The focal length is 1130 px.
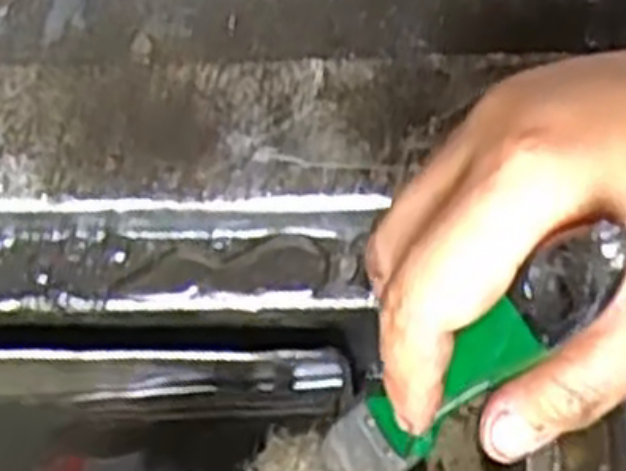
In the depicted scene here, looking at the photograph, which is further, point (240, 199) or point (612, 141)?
point (240, 199)

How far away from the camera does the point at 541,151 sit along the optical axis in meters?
0.24

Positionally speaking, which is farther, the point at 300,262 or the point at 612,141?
the point at 300,262

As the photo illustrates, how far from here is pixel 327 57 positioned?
1.201 ft

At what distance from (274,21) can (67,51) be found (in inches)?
2.73

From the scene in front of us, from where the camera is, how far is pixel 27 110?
1.221 ft

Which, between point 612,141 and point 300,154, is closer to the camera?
point 612,141

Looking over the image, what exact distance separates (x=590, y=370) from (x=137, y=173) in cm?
16.9

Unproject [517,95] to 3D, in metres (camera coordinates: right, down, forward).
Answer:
(0.047, -0.032, 0.258)

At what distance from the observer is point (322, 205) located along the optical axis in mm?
359

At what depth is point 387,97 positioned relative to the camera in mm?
360

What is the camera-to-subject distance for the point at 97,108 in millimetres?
370

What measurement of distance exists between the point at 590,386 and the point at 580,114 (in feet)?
0.20

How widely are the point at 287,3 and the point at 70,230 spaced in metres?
0.11

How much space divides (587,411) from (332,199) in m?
0.13

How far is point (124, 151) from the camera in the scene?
1.200ft

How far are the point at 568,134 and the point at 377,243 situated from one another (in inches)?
2.33

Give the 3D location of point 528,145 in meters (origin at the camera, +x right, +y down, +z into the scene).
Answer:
(0.047, -0.019, 0.241)

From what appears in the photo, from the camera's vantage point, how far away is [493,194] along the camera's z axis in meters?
0.24

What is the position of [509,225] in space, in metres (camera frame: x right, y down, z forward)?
(0.042, -0.002, 0.243)

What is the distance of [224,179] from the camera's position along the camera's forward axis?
0.36m
